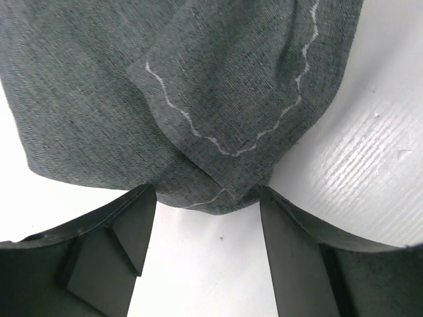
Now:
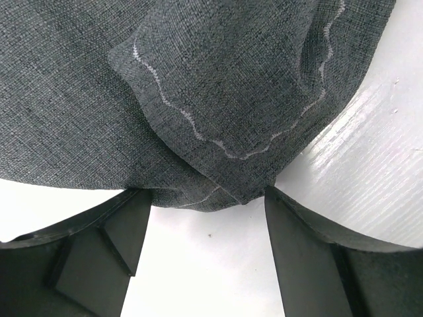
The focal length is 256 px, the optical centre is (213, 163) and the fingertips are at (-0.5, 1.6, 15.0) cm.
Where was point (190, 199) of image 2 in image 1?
[199, 197]
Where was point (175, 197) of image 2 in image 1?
[185, 196]
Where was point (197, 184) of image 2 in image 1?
[204, 184]
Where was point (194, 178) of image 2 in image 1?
[201, 178]
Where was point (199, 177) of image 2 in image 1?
[205, 178]
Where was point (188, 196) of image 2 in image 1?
[197, 195]
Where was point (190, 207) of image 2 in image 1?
[200, 208]
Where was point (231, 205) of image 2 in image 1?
[238, 208]
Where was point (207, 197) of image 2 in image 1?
[214, 198]
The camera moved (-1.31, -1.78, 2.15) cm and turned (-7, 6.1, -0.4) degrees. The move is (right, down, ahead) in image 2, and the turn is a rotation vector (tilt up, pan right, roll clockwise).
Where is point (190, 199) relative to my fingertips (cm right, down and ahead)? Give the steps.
In image 1: (199, 197)
Lens distortion: small
With the camera's turn undone = (199, 197) rotated by (7, -6.1, 0.4) degrees = (171, 166)
Parallax in y = 166 − 199 = -33 px
Pixels from centre = 166 − 163 = 3 px
Depth = (focal length × move down − pixels from centre × move ahead) ÷ parallax = (256 × (-1.78) − 3 × 2.15) ÷ (-33) = (-455.68 − 6.45) ÷ (-33) = -462.13 ÷ (-33) = 14.0 cm
Right of the camera = (x − centre x) × depth ÷ focal length = (190 − 213) × 14.0 ÷ 256 = -1.3 cm
Down from the camera = (y − centre y) × depth ÷ focal length = (199 − 163) × 14.0 ÷ 256 = 2.0 cm
Offset = (right, down, depth) − fingertips = (-1.3, 2.0, 14.0) − (-0.5, 1.6, 15.0) = (-0.8, 0.4, -1.0) cm
Between the fingers? yes
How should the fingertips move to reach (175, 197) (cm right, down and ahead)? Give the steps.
In image 1: (185, 196)
Lens distortion: small
With the camera's turn undone = (185, 196) rotated by (7, -6.1, 0.4) degrees = (157, 165)
Parallax in y = 165 − 197 = -32 px
Pixels from centre = 165 − 163 = 2 px
Depth = (focal length × move down − pixels from centre × move ahead) ÷ parallax = (256 × (-1.78) − 2 × 2.15) ÷ (-32) = (-455.68 − 4.3) ÷ (-32) = -459.98 ÷ (-32) = 14.4 cm
Right of the camera = (x − centre x) × depth ÷ focal length = (175 − 213) × 14.4 ÷ 256 = -2.1 cm
Down from the camera = (y − centre y) × depth ÷ focal length = (197 − 163) × 14.4 ÷ 256 = 1.9 cm
Offset = (right, down, depth) − fingertips = (-2.1, 1.9, 14.4) − (-0.5, 1.6, 15.0) = (-1.6, 0.3, -0.6) cm
Between the fingers? yes
